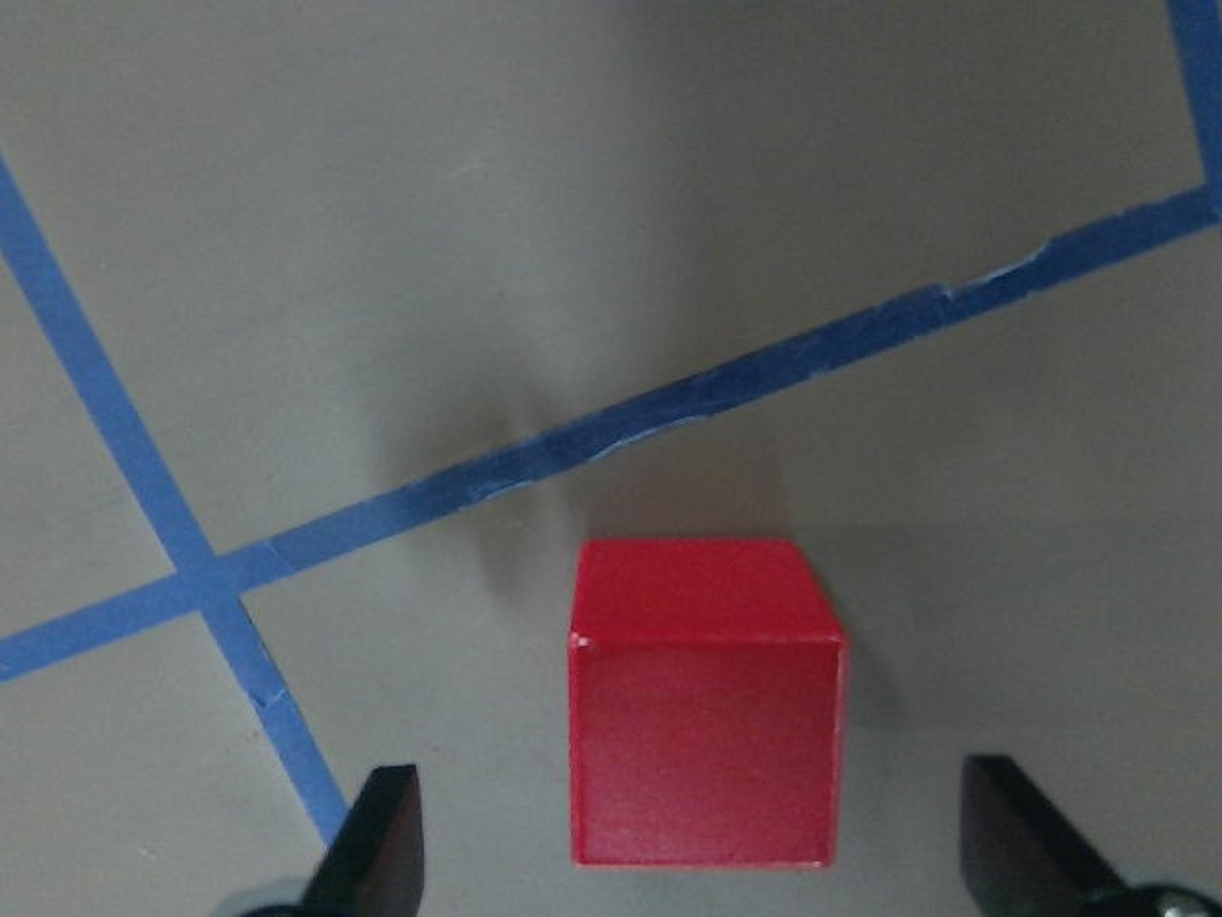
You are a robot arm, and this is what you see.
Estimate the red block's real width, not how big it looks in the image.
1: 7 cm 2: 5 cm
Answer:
2
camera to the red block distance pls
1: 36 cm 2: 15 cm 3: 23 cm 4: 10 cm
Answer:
2
